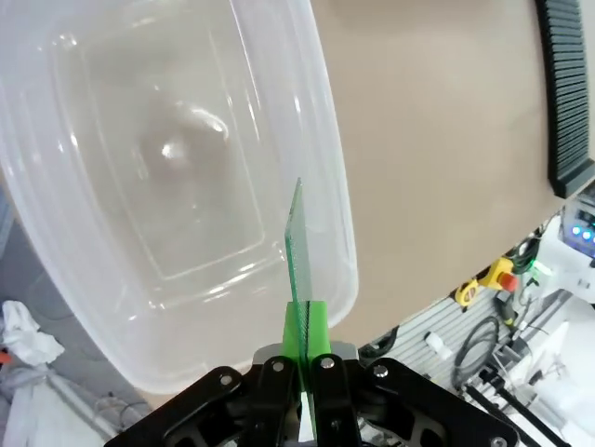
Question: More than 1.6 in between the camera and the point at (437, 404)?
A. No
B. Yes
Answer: B

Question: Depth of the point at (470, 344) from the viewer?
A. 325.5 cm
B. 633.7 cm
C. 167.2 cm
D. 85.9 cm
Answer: D

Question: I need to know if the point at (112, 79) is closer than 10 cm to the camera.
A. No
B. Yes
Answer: A

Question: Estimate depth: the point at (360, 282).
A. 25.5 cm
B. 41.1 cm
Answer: B

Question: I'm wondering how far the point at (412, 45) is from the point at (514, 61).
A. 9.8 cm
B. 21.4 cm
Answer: B

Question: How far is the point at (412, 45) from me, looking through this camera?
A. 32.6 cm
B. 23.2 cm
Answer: A

